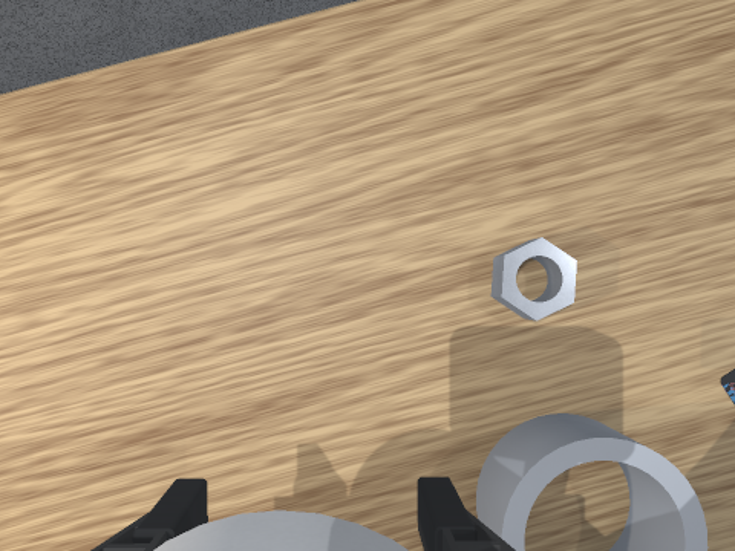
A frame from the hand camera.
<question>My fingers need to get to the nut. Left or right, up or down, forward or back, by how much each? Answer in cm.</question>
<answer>12.4cm right; 6.8cm up; 13.3cm forward</answer>
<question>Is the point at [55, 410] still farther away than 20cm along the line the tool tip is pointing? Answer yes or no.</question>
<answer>no</answer>
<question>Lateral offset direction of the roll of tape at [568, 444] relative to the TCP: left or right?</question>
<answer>right</answer>
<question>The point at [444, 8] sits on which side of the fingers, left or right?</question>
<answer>right</answer>
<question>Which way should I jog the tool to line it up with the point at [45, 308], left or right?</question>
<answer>left</answer>
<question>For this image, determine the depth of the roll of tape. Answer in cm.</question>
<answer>approx. 25.1cm</answer>
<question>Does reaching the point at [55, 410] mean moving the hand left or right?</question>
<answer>left</answer>
